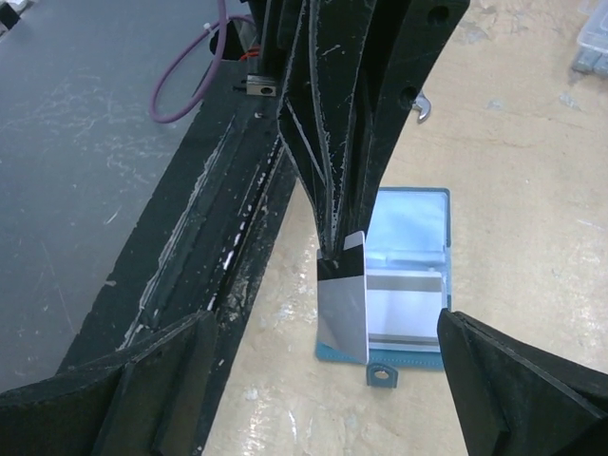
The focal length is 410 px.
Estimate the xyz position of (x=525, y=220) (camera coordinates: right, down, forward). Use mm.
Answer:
(191, -6, 341)

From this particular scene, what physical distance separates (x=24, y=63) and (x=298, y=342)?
0.600 metres

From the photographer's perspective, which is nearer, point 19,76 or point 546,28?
point 546,28

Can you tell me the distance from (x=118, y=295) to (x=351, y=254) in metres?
0.280

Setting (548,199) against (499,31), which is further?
(499,31)

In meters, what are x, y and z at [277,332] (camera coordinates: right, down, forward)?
(-0.021, 0.086, 0.344)

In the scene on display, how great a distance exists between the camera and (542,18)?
457 mm

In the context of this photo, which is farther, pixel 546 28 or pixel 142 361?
pixel 546 28

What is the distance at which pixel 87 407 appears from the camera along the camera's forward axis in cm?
7.4

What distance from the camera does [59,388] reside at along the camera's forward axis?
8.1 cm

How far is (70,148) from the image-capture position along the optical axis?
50.8cm

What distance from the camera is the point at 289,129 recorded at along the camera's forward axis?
211 mm

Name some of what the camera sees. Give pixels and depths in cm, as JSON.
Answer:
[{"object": "silver card", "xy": [406, 302], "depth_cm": 32.0}]

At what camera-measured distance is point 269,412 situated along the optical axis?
313 millimetres

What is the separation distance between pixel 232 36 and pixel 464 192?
37.6 centimetres

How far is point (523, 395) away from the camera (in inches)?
3.23

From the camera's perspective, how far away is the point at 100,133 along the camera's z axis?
51.0 centimetres

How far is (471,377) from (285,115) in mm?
148
